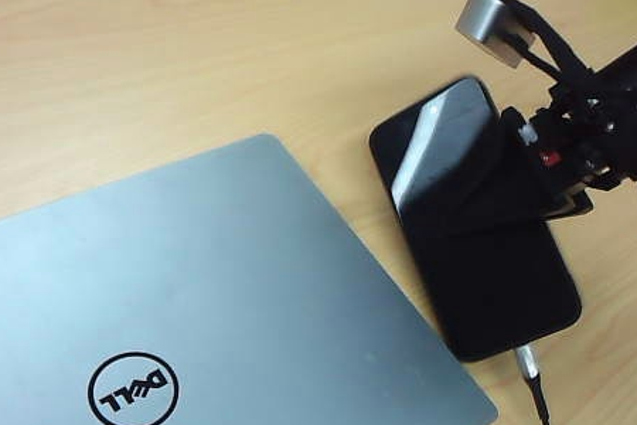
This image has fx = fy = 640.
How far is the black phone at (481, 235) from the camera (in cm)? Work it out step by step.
True size ≈ 16.3 cm
Opposite edges: (426, 97), (524, 343)
Size in the image = √((524 - 426)² + (343 - 97)²) = 265 px
Distance = focal length · true size / size in the image = 640 · 16.3 / 265 = 39.4 cm
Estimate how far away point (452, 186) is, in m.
0.386
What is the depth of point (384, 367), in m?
0.351
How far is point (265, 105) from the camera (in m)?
0.460
